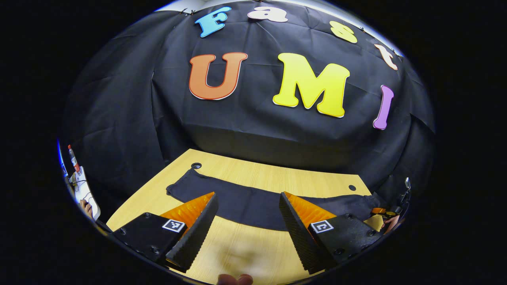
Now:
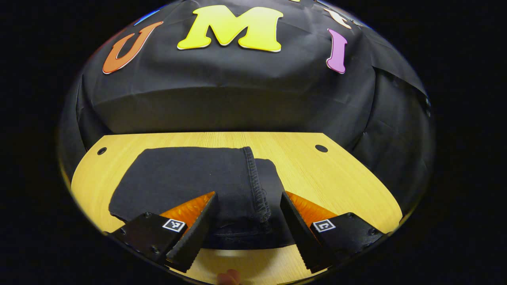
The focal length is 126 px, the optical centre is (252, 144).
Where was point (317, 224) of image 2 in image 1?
on the gripper
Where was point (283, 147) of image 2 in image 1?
[328, 185]
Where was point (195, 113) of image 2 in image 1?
[280, 154]
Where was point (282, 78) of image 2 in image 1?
[340, 138]
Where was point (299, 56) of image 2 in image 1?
[354, 119]
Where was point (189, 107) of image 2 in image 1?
[276, 150]
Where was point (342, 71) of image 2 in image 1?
[383, 127]
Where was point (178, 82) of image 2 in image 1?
[272, 132]
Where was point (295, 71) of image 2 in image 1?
[349, 133]
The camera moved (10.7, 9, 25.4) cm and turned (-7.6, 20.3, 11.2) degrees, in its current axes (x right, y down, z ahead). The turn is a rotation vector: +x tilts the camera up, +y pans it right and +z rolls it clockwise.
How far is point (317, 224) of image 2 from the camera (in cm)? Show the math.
In image 1: it moves with the camera, so can't triangulate
Depth ≈ 6.4 cm
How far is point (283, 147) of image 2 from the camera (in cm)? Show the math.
In image 1: (328, 185)
Lens distortion: too large to triangulate
Depth ≈ 42.6 cm
